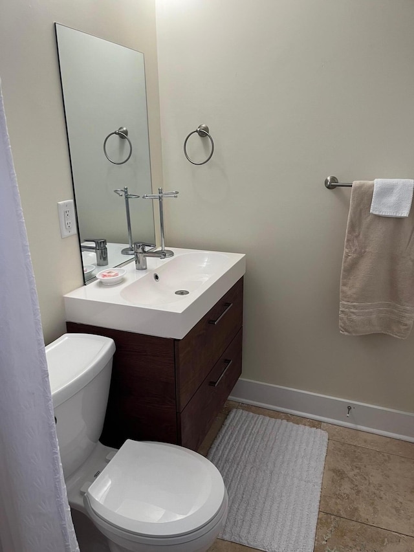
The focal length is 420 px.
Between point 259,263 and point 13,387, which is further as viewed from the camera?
point 259,263

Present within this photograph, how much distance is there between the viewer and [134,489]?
1.20 m

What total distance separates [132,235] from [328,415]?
1.36 m

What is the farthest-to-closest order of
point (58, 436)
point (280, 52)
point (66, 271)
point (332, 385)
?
point (332, 385) > point (280, 52) > point (66, 271) > point (58, 436)

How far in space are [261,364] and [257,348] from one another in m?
0.09

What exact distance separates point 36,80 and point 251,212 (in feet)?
3.58

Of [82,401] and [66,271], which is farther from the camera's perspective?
[66,271]

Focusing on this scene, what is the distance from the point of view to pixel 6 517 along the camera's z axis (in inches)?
29.7

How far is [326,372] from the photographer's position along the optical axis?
6.99ft

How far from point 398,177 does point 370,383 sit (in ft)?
3.25

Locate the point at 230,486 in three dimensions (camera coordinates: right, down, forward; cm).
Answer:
(10, 90, 178)

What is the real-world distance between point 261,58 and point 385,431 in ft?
6.12

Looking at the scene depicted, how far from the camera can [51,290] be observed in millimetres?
1452

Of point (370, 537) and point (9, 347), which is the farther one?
point (370, 537)

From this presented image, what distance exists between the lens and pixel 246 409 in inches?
89.9

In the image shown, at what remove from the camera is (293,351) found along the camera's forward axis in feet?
7.11

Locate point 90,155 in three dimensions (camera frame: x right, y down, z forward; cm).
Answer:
(-45, -46, 160)

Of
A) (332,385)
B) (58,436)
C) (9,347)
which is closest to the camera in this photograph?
(9,347)

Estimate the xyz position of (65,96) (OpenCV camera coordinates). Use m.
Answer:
(-0.48, -0.61, 1.42)

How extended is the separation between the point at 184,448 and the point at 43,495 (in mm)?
723

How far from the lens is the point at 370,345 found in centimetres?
200

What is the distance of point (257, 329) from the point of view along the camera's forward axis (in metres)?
2.21

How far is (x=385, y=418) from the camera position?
2068 millimetres
